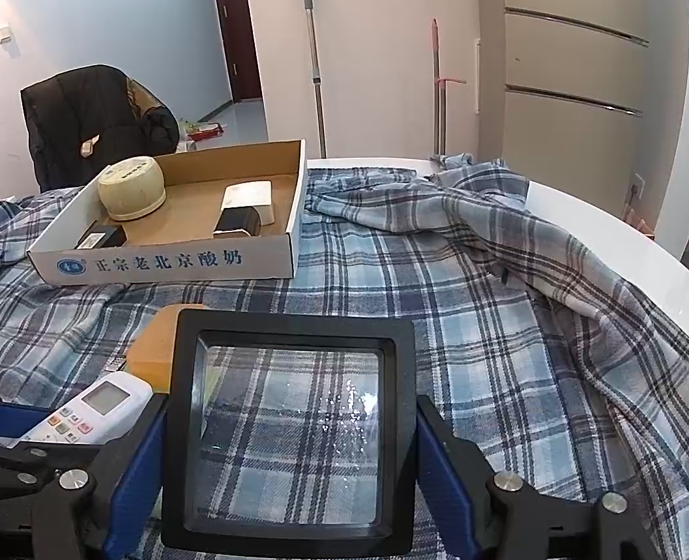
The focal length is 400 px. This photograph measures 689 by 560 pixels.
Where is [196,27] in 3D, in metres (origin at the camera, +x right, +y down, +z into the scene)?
(-1.330, -2.486, 3.133)

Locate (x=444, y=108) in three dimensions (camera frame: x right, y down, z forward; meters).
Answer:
(0.378, -0.619, 1.339)

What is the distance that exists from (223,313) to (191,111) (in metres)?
3.80

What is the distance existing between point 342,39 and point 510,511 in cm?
170.8

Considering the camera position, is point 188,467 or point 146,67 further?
point 146,67

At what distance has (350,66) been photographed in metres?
1.50

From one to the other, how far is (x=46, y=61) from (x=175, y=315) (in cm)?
235.9

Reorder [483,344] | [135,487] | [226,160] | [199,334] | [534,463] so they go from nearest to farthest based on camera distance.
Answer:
[135,487] → [199,334] → [534,463] → [483,344] → [226,160]

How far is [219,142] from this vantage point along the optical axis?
9.749ft

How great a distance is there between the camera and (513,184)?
34.7 cm

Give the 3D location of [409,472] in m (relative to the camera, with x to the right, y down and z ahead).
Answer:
(0.019, 0.051, 0.098)

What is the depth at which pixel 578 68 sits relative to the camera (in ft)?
3.12

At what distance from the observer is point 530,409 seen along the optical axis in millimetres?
192

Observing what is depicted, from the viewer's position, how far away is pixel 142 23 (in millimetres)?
2333

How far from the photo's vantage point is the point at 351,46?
4.738 feet

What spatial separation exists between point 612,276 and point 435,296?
0.401 feet

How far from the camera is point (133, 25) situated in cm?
223.6

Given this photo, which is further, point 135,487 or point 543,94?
point 543,94

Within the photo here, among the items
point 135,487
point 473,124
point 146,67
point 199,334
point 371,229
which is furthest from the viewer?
point 146,67

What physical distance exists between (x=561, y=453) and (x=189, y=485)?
0.18m

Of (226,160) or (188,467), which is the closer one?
(188,467)

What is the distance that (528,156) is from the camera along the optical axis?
1.17 metres

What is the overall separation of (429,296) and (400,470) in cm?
18.4
